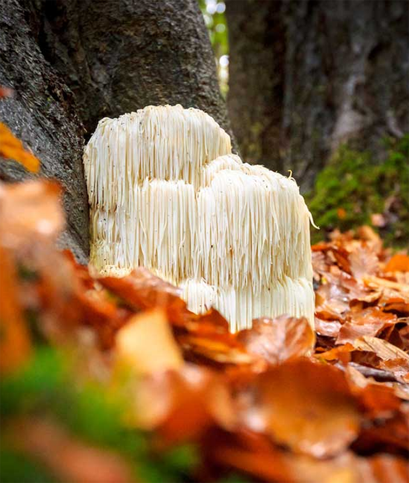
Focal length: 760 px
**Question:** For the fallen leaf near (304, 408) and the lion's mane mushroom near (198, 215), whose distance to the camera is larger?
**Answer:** The lion's mane mushroom is further away.

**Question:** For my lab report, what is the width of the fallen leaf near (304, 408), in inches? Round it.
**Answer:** Close to 2 in.

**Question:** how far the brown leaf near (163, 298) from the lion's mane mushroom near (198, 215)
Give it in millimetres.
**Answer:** About 142 mm, straight-line.

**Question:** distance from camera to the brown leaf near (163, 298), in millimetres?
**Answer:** Roughly 536 mm from the viewpoint.

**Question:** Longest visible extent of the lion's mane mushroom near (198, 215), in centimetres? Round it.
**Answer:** close to 24 cm

